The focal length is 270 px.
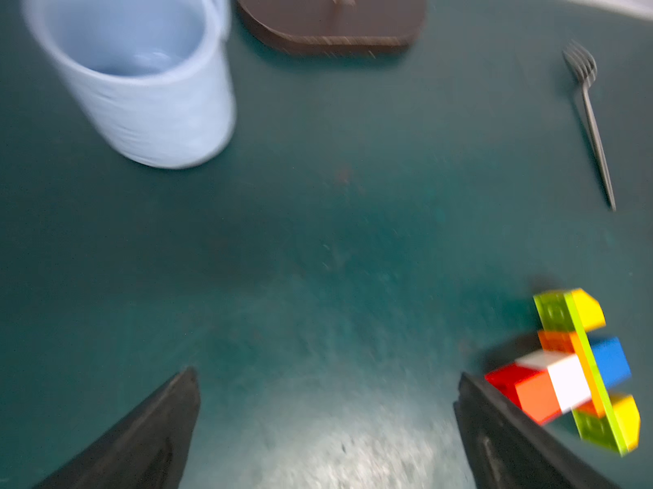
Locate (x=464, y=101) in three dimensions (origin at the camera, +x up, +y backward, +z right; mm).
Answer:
(158, -317, 162)

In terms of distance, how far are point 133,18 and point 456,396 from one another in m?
0.368

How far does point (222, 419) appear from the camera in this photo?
0.193 meters

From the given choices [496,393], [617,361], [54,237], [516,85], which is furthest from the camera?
[516,85]

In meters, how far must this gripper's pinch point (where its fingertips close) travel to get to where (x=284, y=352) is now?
0.123

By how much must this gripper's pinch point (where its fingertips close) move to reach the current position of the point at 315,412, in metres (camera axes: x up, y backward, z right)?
(-0.070, -0.112, -0.009)

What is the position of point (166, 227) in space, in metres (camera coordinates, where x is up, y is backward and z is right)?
(0.012, -0.209, -0.121)

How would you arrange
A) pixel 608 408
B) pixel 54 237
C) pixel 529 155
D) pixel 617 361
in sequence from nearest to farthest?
pixel 54 237
pixel 608 408
pixel 617 361
pixel 529 155

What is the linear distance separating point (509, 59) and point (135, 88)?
0.428m

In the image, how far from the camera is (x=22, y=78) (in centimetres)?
20.4

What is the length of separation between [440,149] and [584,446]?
0.987ft

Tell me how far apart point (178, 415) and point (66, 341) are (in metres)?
0.158

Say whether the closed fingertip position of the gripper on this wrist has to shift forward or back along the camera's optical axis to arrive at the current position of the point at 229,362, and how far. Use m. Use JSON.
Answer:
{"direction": "forward", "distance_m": 0.105}

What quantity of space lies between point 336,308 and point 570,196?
1.051 ft

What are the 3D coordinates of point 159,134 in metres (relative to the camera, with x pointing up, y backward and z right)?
(0.068, -0.179, -0.109)

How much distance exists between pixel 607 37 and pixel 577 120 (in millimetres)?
199

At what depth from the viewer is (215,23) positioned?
163 mm

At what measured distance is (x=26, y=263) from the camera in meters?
0.183

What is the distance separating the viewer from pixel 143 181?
0.695 feet

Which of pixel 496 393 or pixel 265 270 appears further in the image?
pixel 265 270

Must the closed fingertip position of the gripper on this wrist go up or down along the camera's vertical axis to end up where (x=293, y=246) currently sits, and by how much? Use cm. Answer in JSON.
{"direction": "up", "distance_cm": 4.7}

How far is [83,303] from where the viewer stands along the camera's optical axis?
0.612ft

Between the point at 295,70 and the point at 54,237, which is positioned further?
the point at 295,70

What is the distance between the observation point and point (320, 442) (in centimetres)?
20.5

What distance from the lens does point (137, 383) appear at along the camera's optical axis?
185mm

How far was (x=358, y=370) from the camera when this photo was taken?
22.3 centimetres

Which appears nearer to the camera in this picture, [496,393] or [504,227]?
[496,393]
